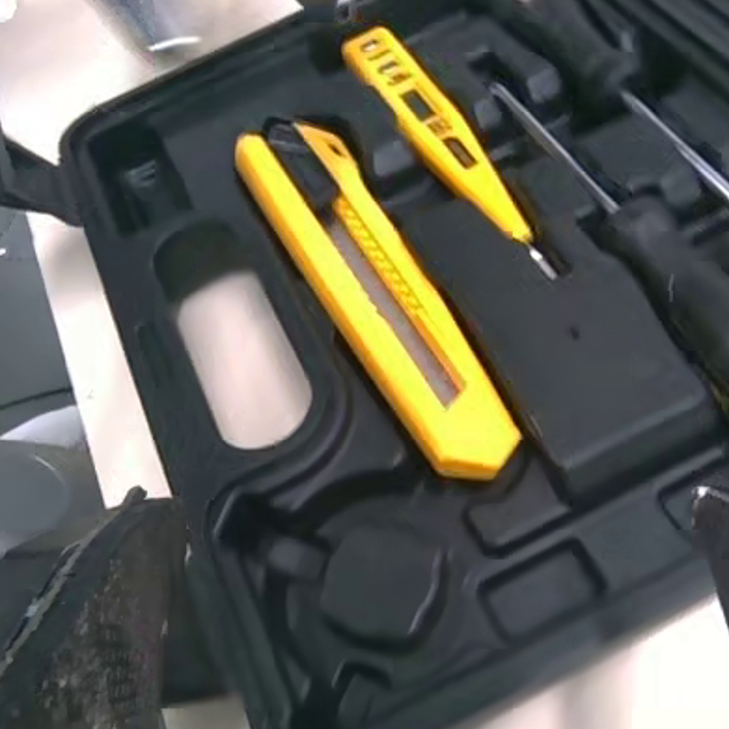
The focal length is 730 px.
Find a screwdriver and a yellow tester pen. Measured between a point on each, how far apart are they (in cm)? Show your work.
Screwdriver: at (728, 336), depth ~ 16.5 cm
Yellow tester pen: at (439, 123), depth ~ 22.2 cm
Offset across the image ~ 9.6 cm
Depth offset = 22.2 - 16.5 = 5.7 cm
Straight-line distance = sqrt(offset across the image**2 + depth offset**2) = sqrt(9.6**2 + 5.7**2) = 11.2 cm
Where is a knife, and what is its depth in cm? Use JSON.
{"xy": [373, 302], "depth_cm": 19.2}
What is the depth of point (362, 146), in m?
0.227
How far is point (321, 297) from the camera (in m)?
0.197
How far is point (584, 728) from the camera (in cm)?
15.2
